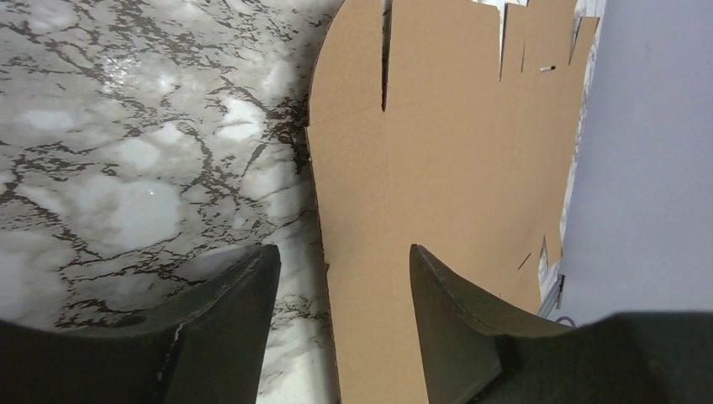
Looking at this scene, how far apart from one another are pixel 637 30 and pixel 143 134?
2.801 ft

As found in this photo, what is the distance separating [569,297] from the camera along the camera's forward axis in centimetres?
84.8

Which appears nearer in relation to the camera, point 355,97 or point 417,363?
point 355,97

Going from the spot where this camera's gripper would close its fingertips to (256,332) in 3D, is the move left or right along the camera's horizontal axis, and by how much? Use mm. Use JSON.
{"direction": "left", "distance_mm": 25}

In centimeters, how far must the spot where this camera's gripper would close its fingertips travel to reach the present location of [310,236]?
2.6

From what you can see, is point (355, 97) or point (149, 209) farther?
point (355, 97)

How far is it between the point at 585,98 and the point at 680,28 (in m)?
0.176

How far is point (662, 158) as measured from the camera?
677mm

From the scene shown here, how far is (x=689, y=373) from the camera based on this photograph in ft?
0.102

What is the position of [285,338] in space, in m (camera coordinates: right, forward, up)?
(-0.034, 0.168, -0.061)

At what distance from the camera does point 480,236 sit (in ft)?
1.140

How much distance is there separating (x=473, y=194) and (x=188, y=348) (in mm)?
280

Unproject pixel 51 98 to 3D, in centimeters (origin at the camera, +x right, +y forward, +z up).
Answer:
(-7.6, 8.8, 2.6)

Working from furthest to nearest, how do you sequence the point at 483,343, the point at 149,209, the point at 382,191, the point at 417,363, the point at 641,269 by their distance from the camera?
the point at 641,269 → the point at 417,363 → the point at 382,191 → the point at 149,209 → the point at 483,343

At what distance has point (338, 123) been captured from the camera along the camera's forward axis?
0.158 metres

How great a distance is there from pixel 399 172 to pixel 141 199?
13.8 cm

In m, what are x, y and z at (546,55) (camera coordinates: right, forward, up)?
(0.211, 0.410, 0.170)

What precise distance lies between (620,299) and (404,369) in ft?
2.462

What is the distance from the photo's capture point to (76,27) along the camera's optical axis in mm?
89

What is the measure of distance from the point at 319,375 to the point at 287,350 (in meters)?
0.035

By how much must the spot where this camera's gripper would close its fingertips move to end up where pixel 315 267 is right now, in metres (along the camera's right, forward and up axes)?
(-0.014, 0.027, -0.011)

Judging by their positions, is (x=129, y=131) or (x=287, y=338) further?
(x=287, y=338)

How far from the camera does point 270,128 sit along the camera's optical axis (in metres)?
0.140

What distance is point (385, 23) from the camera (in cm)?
18.0

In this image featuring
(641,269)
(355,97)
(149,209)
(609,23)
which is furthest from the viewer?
(641,269)

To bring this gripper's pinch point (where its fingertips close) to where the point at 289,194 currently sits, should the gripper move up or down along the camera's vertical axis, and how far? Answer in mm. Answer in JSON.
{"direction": "up", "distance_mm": 24}

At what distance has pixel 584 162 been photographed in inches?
29.84
